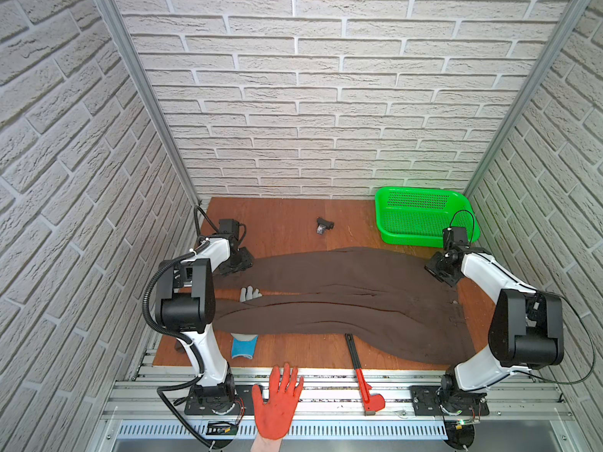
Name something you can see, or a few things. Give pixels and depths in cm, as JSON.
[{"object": "small black clamp part", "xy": [322, 225], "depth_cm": 114.1}]
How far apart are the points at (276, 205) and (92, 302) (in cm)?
72.2
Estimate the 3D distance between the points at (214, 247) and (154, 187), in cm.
47.3
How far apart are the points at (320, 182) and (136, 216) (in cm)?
69.0
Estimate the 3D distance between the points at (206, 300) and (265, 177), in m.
0.75
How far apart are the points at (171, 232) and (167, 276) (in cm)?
62.5
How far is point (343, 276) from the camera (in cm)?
99.5
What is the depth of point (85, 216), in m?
0.66
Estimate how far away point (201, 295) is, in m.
0.52
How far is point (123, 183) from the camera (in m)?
0.80
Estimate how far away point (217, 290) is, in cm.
95.6
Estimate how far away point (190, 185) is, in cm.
118.3
